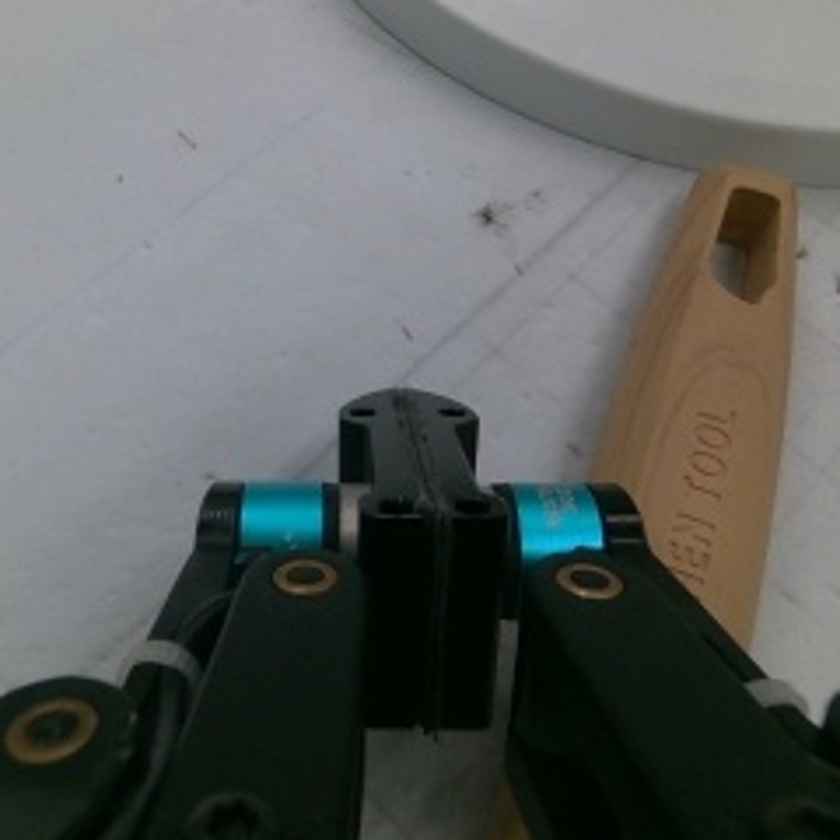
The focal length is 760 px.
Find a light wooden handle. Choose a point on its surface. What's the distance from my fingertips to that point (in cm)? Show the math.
Where the fingertips would meet: at (393, 470), depth ≈ 11.4 cm
Light wooden handle: at (698, 411), depth ≈ 10.6 cm
Forward = object depth - fingertip depth = 10.6 - 11.4 = -0.8 cm
Right of the fingertips ≈ 4.2 cm
Down from the fingertips ≈ -0.9 cm
Straight-line distance = √(forward² + right² + down²) = √((-0.8)² + 4.2² + (-0.9)²) = 4.4 cm
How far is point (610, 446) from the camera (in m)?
0.11
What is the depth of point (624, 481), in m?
0.10
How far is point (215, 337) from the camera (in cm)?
12.6
